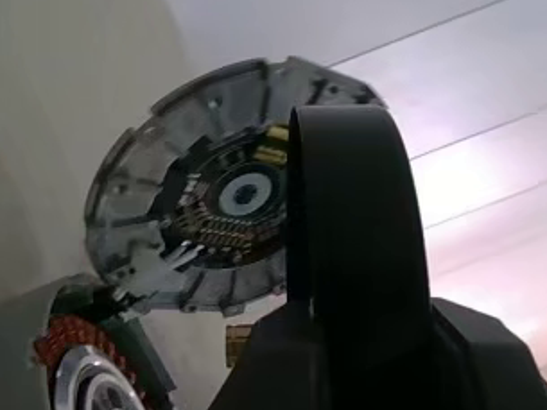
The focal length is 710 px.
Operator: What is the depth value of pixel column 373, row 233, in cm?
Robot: About 8.7 cm from the camera.
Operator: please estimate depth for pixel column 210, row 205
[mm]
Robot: Its depth is about 188 mm.
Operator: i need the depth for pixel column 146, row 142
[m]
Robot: It's 0.167 m away.
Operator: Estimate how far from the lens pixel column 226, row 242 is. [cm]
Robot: That's 19.9 cm.
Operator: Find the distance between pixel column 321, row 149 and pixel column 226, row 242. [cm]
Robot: Best guess: 10.6 cm.
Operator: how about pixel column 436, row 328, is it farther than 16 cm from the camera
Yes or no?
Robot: no
